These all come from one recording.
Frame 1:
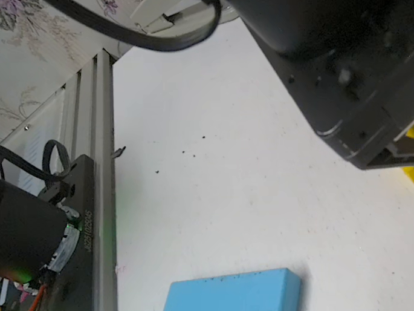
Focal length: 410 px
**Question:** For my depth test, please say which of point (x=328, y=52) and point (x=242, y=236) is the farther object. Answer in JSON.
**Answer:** {"value": "point (x=242, y=236)"}

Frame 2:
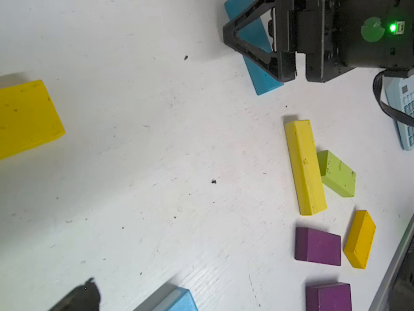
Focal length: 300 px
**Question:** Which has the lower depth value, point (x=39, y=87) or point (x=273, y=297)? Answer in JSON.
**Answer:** {"value": "point (x=39, y=87)"}

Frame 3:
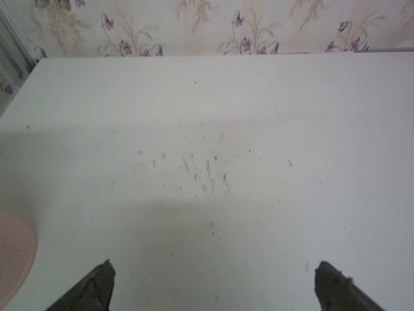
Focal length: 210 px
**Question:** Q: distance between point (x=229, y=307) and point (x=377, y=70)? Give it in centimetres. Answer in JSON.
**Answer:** {"value_cm": 43.7}

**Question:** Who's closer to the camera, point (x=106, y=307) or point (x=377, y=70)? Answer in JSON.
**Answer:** {"value": "point (x=106, y=307)"}

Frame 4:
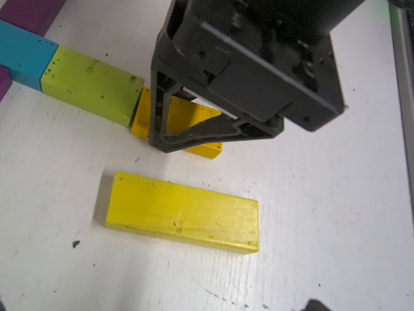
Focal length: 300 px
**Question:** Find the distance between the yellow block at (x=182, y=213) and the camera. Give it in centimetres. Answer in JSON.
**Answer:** {"value_cm": 17.7}

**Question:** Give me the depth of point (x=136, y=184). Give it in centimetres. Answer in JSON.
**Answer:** {"value_cm": 17.3}

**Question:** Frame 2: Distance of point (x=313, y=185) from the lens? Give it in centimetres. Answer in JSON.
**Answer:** {"value_cm": 29.7}

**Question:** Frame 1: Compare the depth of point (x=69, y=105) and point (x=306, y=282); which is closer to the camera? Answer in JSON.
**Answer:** {"value": "point (x=306, y=282)"}

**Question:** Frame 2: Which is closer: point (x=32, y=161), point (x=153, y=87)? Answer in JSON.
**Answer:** {"value": "point (x=32, y=161)"}

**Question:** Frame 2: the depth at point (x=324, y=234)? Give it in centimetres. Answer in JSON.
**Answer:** {"value_cm": 29.7}

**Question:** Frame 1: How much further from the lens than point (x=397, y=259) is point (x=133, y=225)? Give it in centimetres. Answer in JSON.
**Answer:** {"value_cm": 17.8}

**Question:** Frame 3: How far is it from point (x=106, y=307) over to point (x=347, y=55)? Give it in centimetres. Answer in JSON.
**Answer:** {"value_cm": 50.1}

